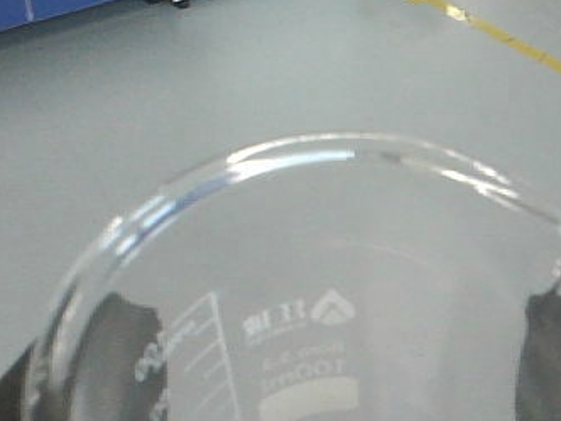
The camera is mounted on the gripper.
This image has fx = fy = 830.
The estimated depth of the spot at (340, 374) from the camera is 0.13 metres.
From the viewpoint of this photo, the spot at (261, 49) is 2.22 metres away.
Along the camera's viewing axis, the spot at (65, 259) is 1.63 metres out.
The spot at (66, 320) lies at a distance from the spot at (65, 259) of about 1.57 metres.
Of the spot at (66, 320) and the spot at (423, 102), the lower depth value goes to the spot at (66, 320).
